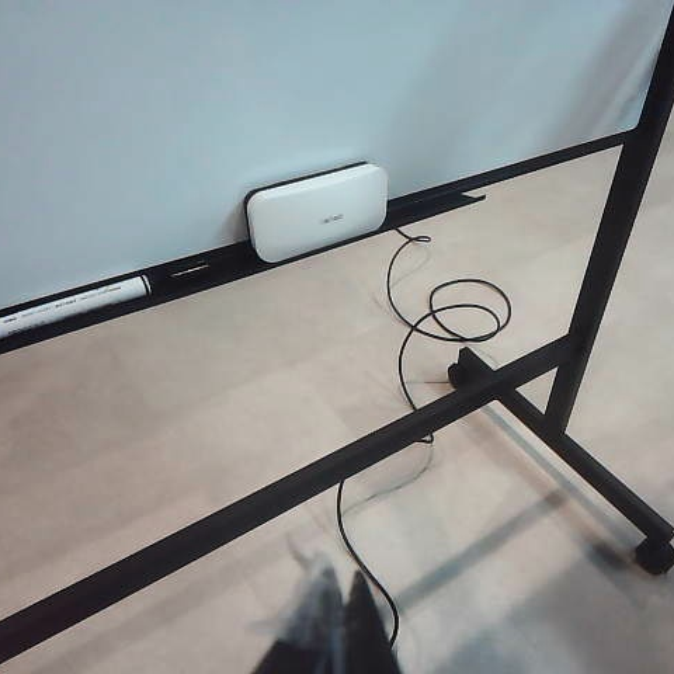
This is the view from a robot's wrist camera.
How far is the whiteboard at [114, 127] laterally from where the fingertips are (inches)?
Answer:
7.5 inches left, approximately.
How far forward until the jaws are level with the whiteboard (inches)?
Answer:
Around 15.1 inches forward.
